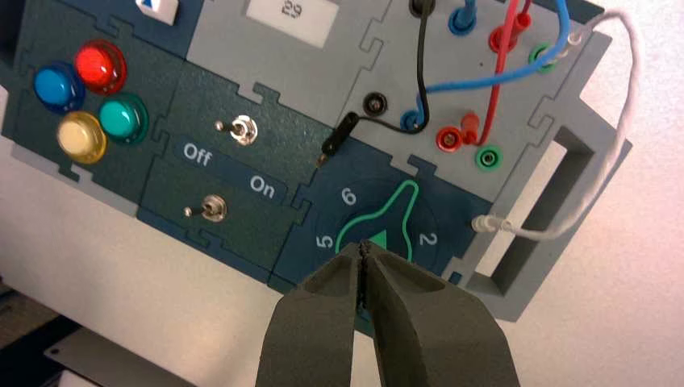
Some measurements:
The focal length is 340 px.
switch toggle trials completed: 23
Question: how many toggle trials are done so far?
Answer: 23 switch toggle trials have been completed.

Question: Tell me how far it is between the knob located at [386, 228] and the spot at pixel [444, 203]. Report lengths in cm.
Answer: 3.6 centimeters.

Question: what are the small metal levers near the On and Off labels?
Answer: They are toggle switches.

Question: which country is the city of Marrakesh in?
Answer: Marrakesh is in Morocco.

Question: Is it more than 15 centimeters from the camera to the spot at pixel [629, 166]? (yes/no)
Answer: Yes.

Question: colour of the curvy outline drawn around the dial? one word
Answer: Green

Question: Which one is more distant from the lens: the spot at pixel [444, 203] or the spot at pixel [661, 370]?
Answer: The spot at pixel [661, 370].

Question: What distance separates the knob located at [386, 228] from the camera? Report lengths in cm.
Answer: 20.2 centimeters.

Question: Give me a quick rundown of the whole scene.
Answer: A grey and dark blue control panel sits at an angle on a pale surface, with coloured round lights or buttons, toggle switches and a numbered dial. Several cables and colored sockets are on the right side, and a black cable ends in a probe-like tip near the middle. Dark gripper fingers reach in from the bottom edge.

